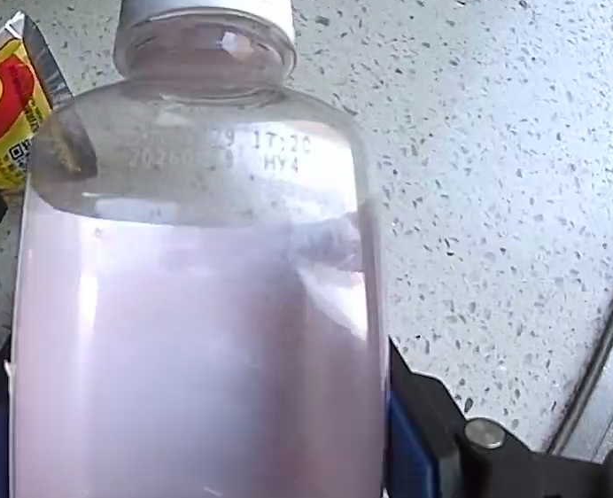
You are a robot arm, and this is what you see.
Between point (92,489) and point (330,44), the more distant from the lens is point (330,44).
In camera coordinates, point (9,478) has a depth of 77 mm.
In the real scene, point (259,66) and point (9,478) are separated by 89 mm, point to point.
Point (516,415) is at a depth of 198 mm.
Looking through the camera, point (233,278) is about 85 mm away.
